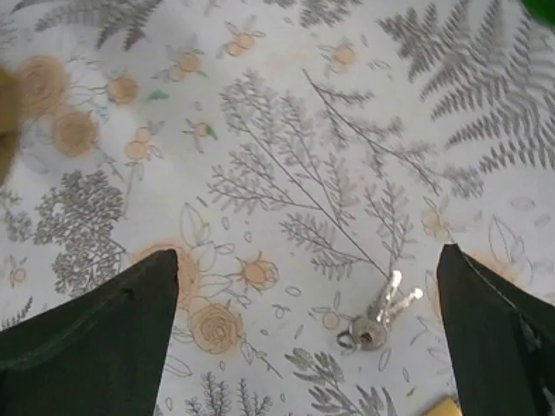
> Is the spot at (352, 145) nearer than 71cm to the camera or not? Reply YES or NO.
YES
